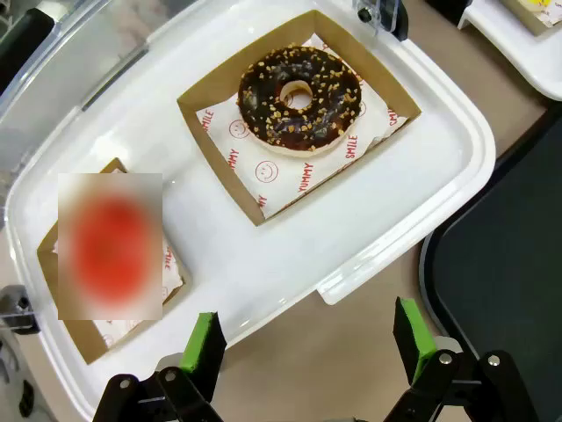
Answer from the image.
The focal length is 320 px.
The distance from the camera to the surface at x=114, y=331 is 0.236 m.
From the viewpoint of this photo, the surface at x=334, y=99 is 0.227 m away.
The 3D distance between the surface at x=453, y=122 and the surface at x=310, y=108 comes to 0.120 m.
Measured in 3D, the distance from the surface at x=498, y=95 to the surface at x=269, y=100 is 0.224 m.
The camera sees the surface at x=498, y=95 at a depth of 0.239 m.
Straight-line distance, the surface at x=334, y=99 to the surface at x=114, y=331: 0.259 m.
